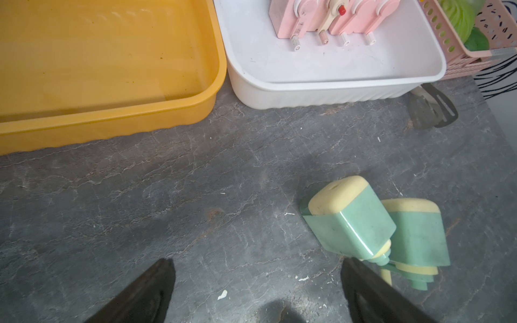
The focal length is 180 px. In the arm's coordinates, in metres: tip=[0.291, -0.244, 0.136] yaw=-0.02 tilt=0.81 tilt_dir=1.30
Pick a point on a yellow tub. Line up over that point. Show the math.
Yellow tub: pixel (110, 69)
Spot straight below the gripper: (229, 242)
Gap right in the picture ≈ -0.162 m
Gap up in the picture ≈ 0.200 m
Picture right, in the arm's axes = (cos(yaw), sin(yaw)) = (cos(-0.02), sin(-0.02)) = (1.000, -0.020)
Picture up, in the arm's axes = (-sin(yaw), cos(yaw)) = (0.020, 1.000)
Move = gap right * picture right + gap up * picture up = -0.162 * (1.000, -0.020) + 0.200 * (0.020, 1.000) = (-0.158, 0.203) m
Target = tip + move = (0.291, -0.244) + (-0.158, 0.203) = (0.133, -0.041) m
Distance to move = sqrt((-0.158)^2 + 0.203^2) = 0.257 m
Already lined up (within 0.02 m)? 0.257 >= 0.02, so no
